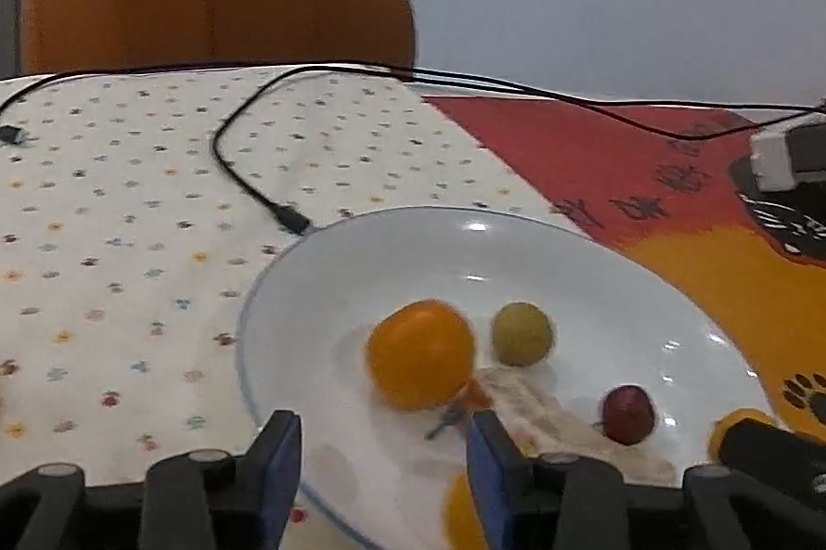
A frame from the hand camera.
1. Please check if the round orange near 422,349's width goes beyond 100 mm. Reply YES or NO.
NO
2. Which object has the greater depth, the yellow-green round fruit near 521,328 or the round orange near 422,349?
yellow-green round fruit
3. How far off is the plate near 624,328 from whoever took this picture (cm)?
30.4
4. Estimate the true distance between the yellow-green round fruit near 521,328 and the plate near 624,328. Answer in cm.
5.9
